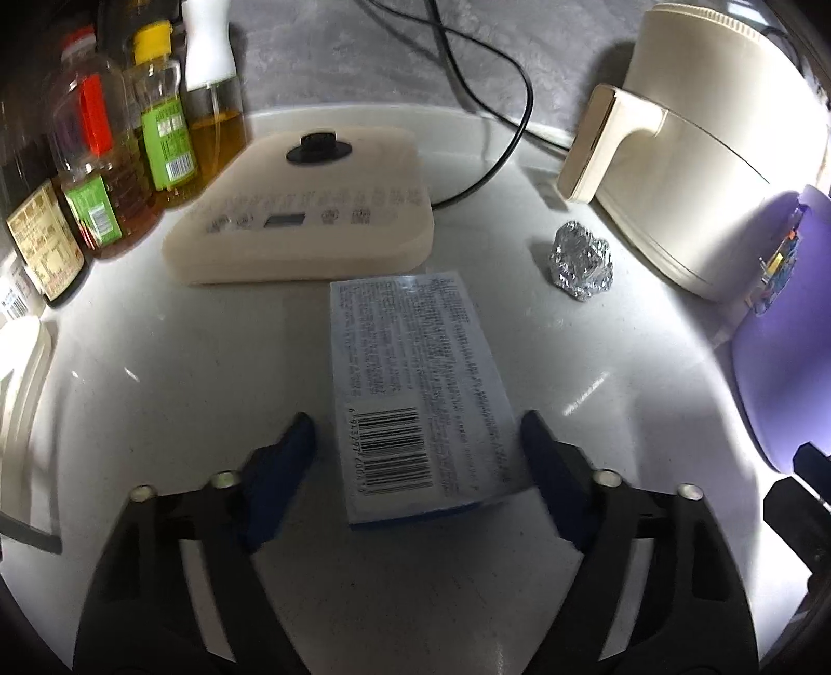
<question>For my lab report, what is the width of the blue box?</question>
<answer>6.3 centimeters</answer>
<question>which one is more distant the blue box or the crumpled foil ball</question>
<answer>The crumpled foil ball</answer>
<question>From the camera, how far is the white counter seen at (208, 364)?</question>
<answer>13.5 centimeters</answer>
